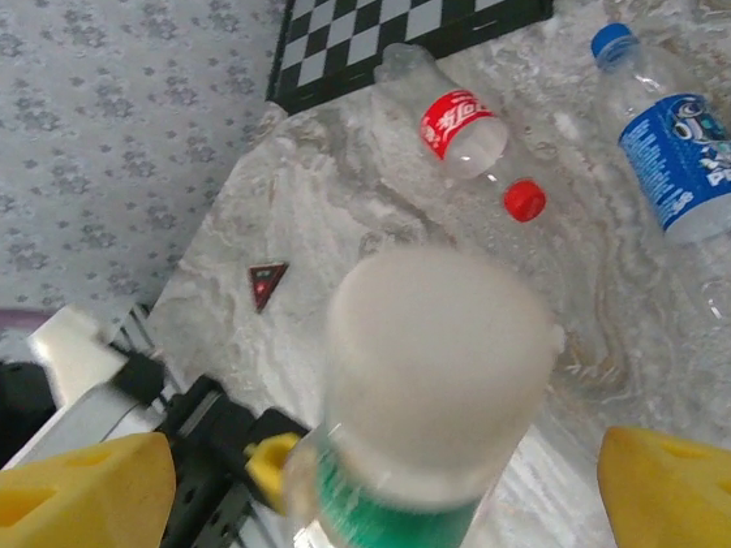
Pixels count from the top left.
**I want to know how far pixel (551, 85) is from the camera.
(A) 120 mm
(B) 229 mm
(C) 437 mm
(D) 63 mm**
(C)

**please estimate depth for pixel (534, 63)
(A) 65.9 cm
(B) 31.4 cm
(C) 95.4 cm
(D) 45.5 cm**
(D)

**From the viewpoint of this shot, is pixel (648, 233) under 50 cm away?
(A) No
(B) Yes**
(B)

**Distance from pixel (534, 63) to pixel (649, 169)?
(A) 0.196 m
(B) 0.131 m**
(A)

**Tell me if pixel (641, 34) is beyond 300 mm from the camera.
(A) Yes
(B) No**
(A)

